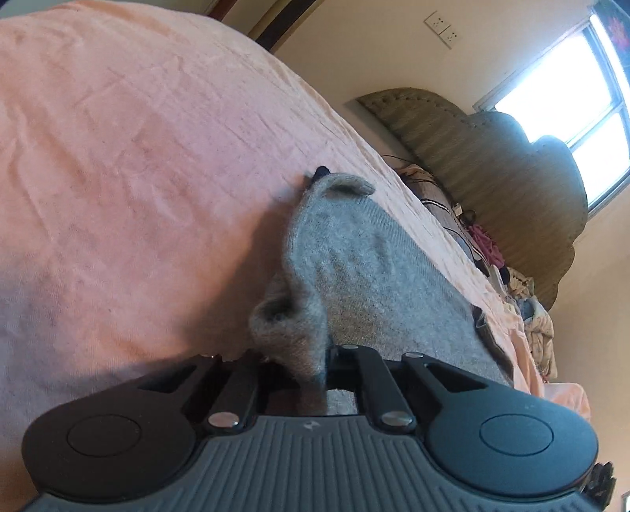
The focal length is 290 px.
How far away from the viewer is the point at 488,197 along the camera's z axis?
1285 millimetres

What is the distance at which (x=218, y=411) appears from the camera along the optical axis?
0.06 metres

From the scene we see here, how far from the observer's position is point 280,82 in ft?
1.31

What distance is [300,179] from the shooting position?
0.799ft

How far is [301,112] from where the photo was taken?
1.196 feet

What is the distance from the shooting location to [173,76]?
19.7 centimetres

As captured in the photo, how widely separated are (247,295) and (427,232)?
1.337 ft

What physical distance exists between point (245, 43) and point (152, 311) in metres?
0.51

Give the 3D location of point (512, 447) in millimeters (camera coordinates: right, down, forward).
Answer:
(42, 39, 42)

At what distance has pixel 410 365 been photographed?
8.6 cm

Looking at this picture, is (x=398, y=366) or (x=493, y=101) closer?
(x=398, y=366)

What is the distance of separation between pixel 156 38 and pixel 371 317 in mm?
341

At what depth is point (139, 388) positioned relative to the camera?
6.6 centimetres

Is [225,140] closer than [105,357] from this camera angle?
No

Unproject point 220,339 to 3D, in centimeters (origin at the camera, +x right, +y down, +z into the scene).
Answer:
(-3.7, 3.2, 11.5)

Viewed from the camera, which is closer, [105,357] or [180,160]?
[105,357]

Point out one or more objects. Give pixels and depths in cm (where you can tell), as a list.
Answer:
- window [571,90]
- pink bed sheet [138,157]: 13.2 cm
- dark navy cloth [321,171]
- grey knitted garment [374,268]
- padded headboard [492,165]: 117.5 cm

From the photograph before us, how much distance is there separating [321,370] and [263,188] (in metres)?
0.14
